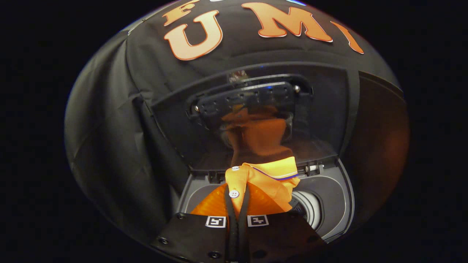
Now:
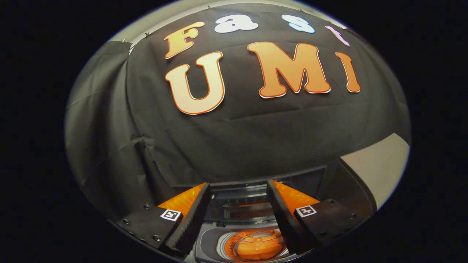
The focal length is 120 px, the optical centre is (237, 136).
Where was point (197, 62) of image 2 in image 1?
[195, 20]
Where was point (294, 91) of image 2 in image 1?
[295, 34]
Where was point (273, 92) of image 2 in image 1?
[273, 33]
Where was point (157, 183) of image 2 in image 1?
[156, 141]
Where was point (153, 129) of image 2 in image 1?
[152, 83]
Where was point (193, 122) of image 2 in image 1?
[192, 67]
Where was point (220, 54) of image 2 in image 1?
[216, 11]
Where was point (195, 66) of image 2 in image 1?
[193, 23]
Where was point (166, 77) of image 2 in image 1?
[165, 37]
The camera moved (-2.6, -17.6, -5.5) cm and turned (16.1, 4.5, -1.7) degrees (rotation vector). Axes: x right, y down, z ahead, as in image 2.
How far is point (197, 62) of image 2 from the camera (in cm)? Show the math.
Same point in image 1: (195, 20)
Lens distortion: too large to triangulate
Estimated depth ≈ 48.9 cm
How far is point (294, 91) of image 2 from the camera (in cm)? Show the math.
Same point in image 1: (295, 34)
Lens distortion: too large to triangulate
Estimated depth ≈ 49.3 cm
